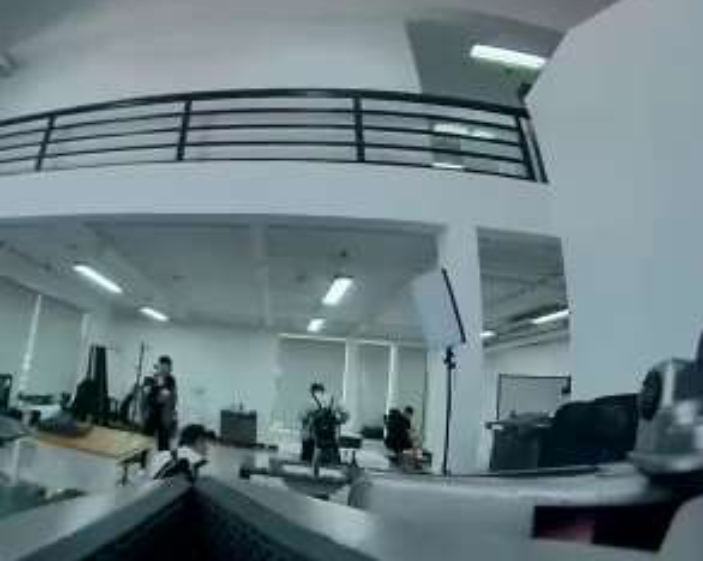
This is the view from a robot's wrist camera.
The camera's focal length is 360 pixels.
pixel (310,372) further than 870cm from cam Answer: No
Find out if pixel (452,315) is farther than 300cm from the camera Answer: No
Tell me how far it is between pixel (310,372) and pixel (452,315). Tell me briefly. Answer: It's about 410cm.
Range to pixel (265,106)? Tell me briefly. Answer: About 253cm.
depth of pixel (459,106)
Tell me briefly. Answer: Depth: 278cm.
Tell me the distance between the camera and pixel (73,118). Tell me briefly. Answer: I'd estimate 225cm.
